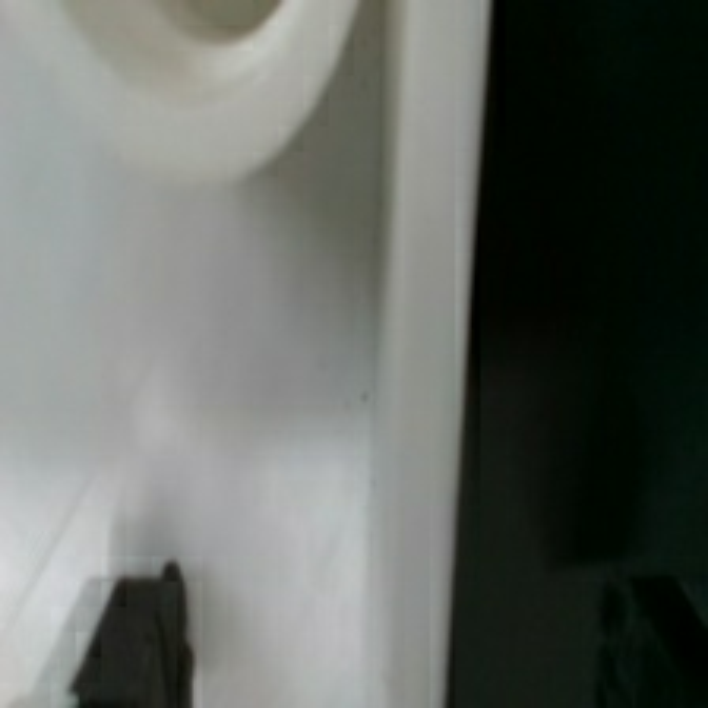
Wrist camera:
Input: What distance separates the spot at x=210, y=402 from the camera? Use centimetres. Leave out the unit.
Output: 8.2
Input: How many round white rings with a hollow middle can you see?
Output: I can see one round white ring.
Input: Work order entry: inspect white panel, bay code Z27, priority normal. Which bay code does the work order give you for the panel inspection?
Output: The work order gives bay code Z27.
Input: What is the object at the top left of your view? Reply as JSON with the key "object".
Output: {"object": "white ring-shaped object"}
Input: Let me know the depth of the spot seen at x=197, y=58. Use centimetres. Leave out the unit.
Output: 6.4
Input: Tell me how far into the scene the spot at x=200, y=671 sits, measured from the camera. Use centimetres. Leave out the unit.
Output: 9.3
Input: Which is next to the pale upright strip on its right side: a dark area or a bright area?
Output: A dark area
